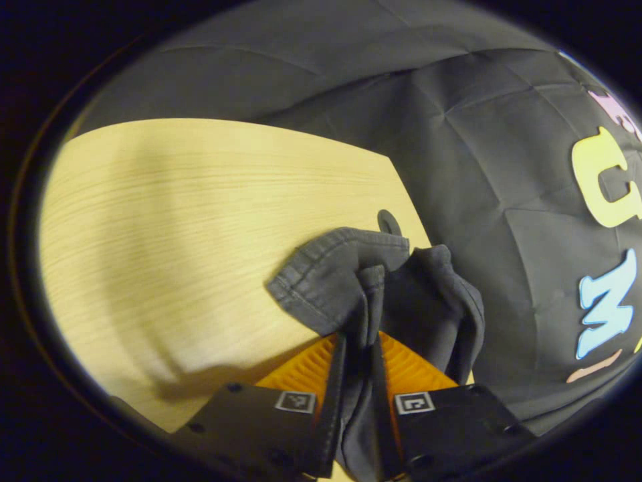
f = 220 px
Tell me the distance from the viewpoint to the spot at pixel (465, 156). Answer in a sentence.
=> I'd say 50.9 cm.
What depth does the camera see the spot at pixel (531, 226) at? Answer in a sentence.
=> The camera is 37.8 cm from the spot at pixel (531, 226).
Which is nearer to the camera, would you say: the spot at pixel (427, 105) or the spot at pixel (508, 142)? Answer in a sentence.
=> The spot at pixel (508, 142) sits closer.
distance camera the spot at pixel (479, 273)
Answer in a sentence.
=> The spot at pixel (479, 273) sits about 49.5 cm away.
